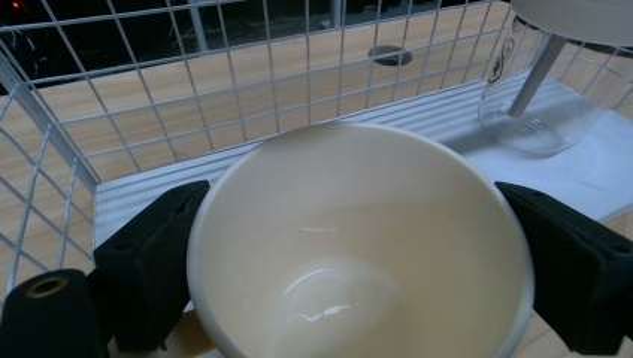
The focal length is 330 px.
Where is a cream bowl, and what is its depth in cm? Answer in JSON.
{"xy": [359, 246], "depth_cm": 11.5}
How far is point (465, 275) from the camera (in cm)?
8.7
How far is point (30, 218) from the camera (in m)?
0.213
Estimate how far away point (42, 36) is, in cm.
130.7
